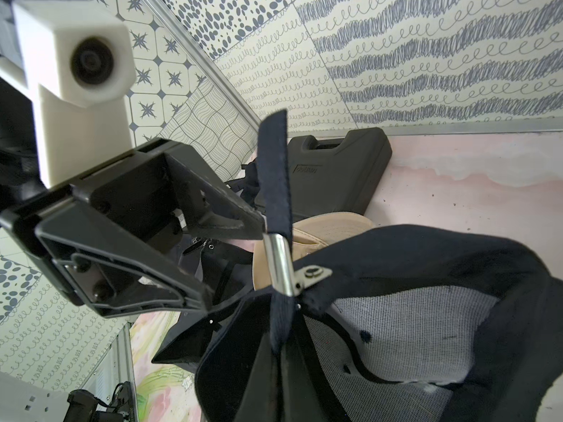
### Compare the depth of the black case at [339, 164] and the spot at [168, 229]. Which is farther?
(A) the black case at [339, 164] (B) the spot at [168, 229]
A

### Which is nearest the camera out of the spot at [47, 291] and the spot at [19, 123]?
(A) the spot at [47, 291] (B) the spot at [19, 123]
B

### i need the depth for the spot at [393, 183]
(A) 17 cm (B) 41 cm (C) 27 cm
B

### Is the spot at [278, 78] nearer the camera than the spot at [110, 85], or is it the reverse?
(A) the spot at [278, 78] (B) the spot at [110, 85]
B

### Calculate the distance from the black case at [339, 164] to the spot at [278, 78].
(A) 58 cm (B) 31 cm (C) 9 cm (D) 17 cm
B

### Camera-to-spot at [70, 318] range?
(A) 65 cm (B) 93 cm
A

